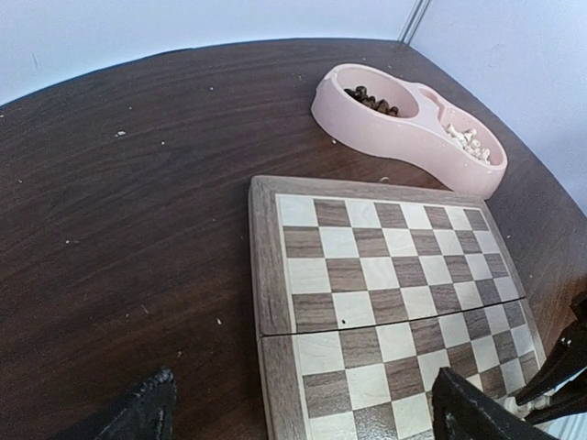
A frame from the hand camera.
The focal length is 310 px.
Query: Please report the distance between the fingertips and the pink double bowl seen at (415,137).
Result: Distance from the fingertips to the pink double bowl: 34.3 centimeters.
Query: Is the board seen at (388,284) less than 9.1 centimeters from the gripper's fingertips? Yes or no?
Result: No
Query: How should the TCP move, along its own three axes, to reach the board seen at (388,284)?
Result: It's 6.8 centimeters right, 5.4 centimeters down and 14.1 centimeters forward.
